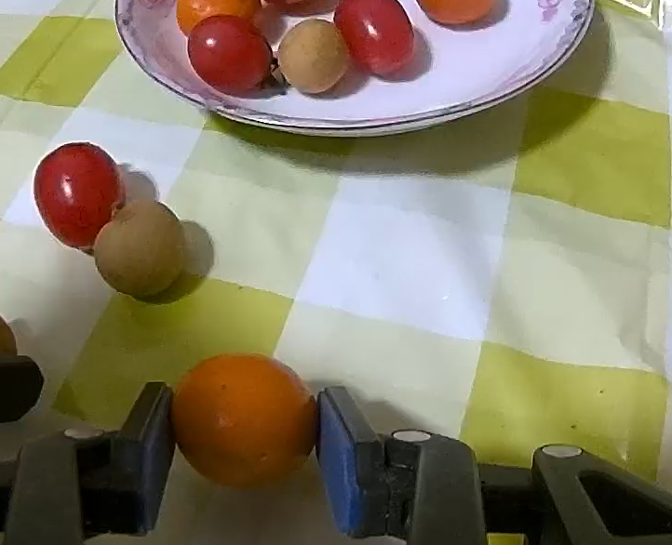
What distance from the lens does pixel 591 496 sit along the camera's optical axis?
86mm

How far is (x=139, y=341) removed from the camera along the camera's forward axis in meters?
0.202

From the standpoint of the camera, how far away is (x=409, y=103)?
0.788 feet

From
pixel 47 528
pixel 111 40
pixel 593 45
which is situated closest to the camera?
pixel 47 528

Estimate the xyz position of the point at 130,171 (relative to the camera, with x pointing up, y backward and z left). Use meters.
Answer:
(0.036, -0.239, 0.073)

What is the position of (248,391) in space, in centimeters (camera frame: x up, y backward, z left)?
(-2.3, -13.3, 1.7)

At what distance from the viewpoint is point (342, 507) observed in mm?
107

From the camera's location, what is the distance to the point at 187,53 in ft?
0.772

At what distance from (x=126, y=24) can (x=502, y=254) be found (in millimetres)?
155

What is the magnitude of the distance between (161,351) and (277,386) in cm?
7.6

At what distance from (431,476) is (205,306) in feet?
0.431

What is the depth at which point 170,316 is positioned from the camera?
0.206 meters

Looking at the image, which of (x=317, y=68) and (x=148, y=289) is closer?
(x=148, y=289)

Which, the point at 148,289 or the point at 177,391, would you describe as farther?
the point at 148,289

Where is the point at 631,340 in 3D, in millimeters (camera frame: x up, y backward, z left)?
(-20, -191, -87)

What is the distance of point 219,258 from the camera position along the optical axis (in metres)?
0.217

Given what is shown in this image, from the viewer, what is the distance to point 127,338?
20.3 cm

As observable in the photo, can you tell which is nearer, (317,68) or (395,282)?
(395,282)

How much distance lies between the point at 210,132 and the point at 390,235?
0.080 meters

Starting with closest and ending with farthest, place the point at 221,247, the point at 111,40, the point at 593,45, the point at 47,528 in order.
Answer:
1. the point at 47,528
2. the point at 221,247
3. the point at 593,45
4. the point at 111,40

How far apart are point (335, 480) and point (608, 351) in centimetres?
10.9

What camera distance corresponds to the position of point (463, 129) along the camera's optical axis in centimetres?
23.9

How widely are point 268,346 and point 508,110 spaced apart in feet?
0.404
